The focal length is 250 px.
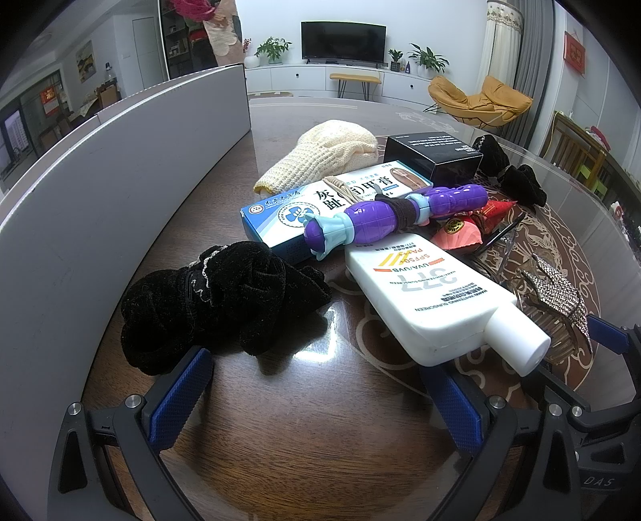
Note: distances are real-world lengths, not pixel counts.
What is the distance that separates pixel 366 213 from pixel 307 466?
0.12m

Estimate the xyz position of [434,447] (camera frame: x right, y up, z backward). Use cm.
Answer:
(5.4, -7.8, -8.0)

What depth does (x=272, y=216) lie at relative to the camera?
0.14 metres

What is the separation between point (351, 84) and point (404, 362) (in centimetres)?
301.8

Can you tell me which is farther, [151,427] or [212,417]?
[212,417]

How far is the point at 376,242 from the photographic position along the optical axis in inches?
4.78

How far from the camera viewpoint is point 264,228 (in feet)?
0.43

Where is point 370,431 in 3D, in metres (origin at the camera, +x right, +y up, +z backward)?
(0.025, -0.069, -0.089)

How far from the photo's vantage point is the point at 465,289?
3.02 inches

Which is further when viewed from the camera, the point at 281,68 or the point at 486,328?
the point at 281,68

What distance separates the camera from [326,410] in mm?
95

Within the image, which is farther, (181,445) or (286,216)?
(286,216)

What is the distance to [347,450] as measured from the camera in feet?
0.28

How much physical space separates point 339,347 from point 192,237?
0.426ft

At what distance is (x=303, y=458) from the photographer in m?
0.08

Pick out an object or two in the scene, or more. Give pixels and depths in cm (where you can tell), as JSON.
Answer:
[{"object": "grey partition", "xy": [100, 192]}, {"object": "black velvet scrunchie", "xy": [216, 296]}, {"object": "purple toy", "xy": [393, 218], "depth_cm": 11.6}, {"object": "cream knitted cloth", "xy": [332, 152], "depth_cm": 17.2}, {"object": "white sunscreen bottle", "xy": [433, 296], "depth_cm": 7.8}, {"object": "blue medicine box", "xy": [320, 200]}]

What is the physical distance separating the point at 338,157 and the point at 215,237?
0.359 feet

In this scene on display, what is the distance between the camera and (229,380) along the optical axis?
0.338 feet
